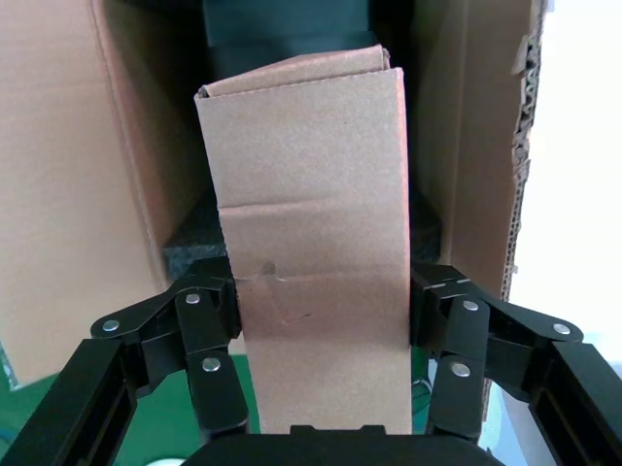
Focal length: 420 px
Farther one, the box at (311, 262) or the spot at pixel (36, 52)?
The spot at pixel (36, 52).
how far is it the box at (311, 262) to the spot at pixel (149, 137)
30.6 cm.
Looking at this photo, what's the depth of the spot at pixel (269, 146)?
12.0 cm.
Out of the spot at pixel (377, 250) and the spot at pixel (23, 372), which one is the farther away?
The spot at pixel (23, 372).
Which is the far one, the spot at pixel (149, 137) or the spot at pixel (288, 395)?
The spot at pixel (149, 137).
Can you tell how far the spot at pixel (533, 324) is from the camera?
11.7 cm.
